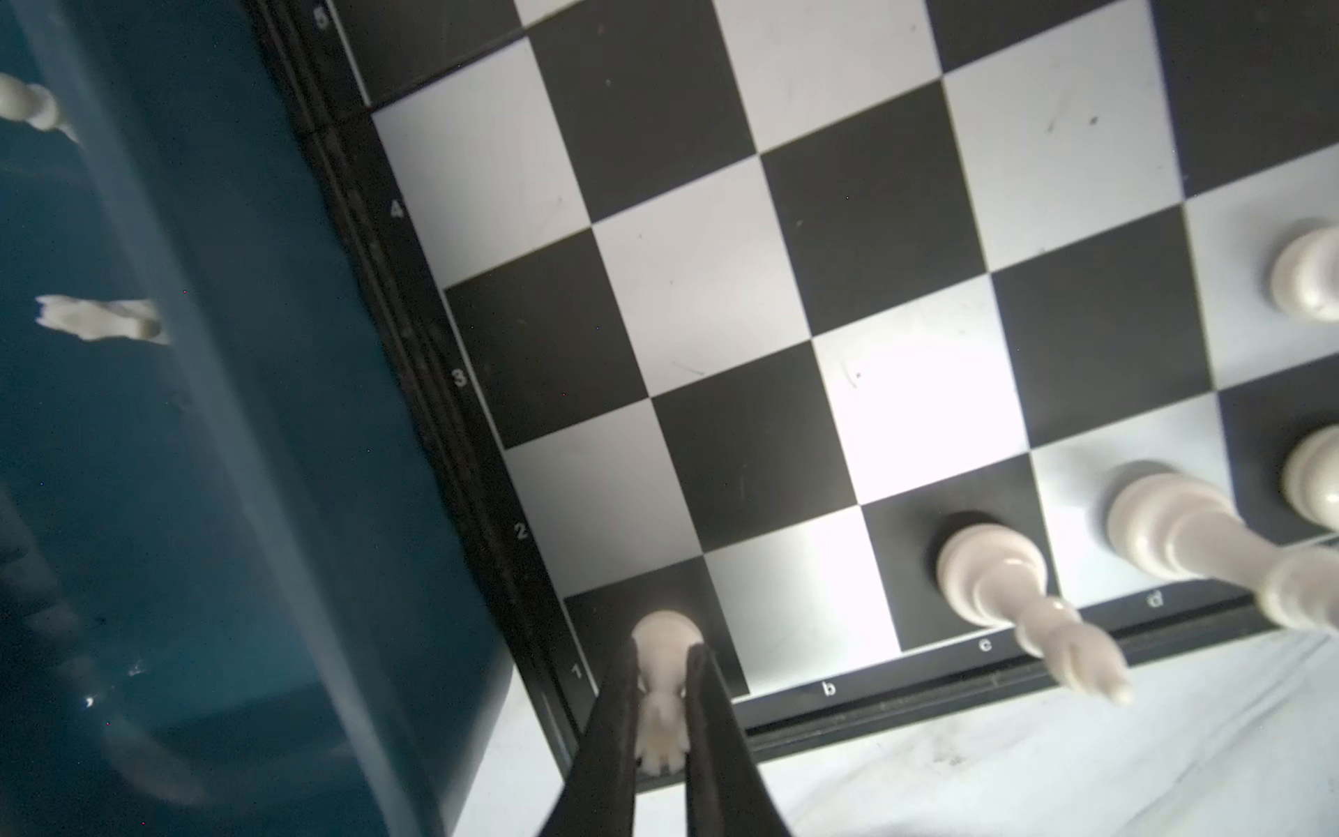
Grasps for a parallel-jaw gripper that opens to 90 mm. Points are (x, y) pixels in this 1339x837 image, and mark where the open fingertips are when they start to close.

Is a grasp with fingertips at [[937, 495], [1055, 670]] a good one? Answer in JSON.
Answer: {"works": true}

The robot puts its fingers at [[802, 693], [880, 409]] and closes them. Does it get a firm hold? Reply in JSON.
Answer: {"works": false, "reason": "misses"}

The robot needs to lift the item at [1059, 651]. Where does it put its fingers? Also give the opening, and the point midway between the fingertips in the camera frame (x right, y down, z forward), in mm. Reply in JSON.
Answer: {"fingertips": [[934, 627], [1066, 537]], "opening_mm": 30, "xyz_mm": [67, 33, 94]}

